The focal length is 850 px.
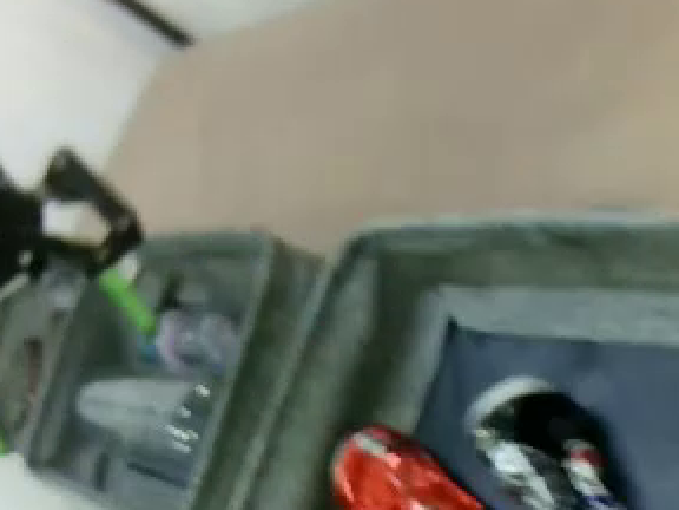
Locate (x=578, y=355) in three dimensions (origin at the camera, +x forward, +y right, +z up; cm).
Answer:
(44.9, 12.9, -5.2)

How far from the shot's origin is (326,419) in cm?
49.9

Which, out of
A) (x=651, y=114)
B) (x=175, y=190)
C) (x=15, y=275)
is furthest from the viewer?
(x=175, y=190)

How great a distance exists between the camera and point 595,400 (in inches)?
16.88

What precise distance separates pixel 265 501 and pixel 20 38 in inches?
60.42

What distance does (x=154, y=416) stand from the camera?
636 mm

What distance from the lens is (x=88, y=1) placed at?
1.869 metres

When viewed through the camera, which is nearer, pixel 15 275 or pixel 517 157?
pixel 15 275

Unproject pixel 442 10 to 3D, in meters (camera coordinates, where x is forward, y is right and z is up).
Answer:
(0.742, 0.089, 0.218)

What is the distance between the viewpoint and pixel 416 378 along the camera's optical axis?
525 mm

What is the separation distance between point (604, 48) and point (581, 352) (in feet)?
0.759

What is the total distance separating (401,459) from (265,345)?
0.136 metres

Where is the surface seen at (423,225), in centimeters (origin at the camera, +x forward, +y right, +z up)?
(47.4, 4.6, 1.7)

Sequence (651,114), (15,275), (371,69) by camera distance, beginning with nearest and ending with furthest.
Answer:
(15,275) → (651,114) → (371,69)

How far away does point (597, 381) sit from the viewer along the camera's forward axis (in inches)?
17.09

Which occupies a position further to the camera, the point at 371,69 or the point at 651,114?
the point at 371,69

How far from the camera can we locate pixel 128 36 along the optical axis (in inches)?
76.07

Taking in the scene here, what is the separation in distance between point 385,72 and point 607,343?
1.312 feet

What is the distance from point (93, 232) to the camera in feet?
1.400

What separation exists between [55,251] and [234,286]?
29.3 cm

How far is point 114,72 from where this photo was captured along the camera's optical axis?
1.882m

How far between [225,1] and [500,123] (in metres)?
1.470

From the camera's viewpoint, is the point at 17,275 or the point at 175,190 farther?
the point at 175,190
